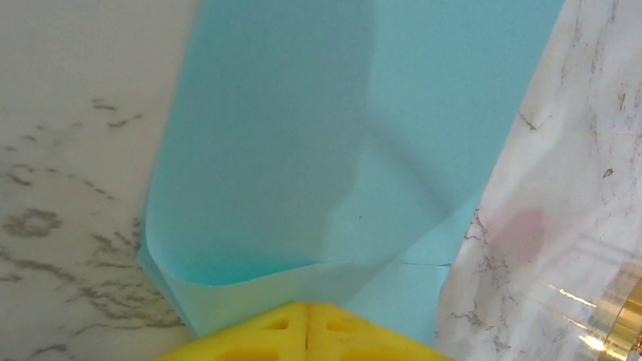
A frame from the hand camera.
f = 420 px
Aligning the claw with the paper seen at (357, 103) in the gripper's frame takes 1.0 centimetres to the right and 4.8 centimetres up.
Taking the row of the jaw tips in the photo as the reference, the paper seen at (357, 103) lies above it.
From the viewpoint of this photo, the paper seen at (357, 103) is 8.3 centimetres away.
